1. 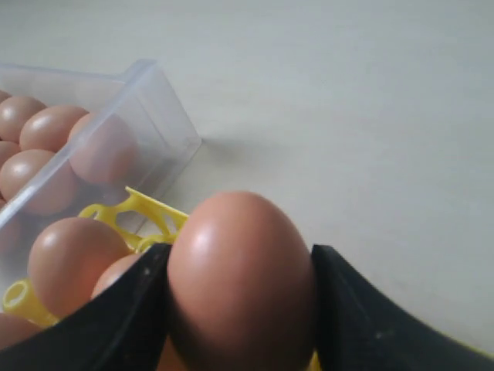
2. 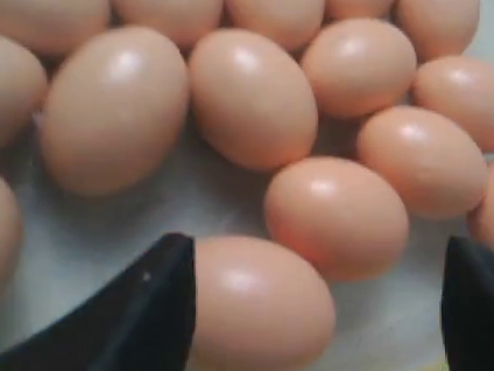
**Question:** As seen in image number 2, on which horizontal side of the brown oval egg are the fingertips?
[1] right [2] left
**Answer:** [2] left

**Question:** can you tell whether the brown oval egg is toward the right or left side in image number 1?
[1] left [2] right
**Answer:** [1] left

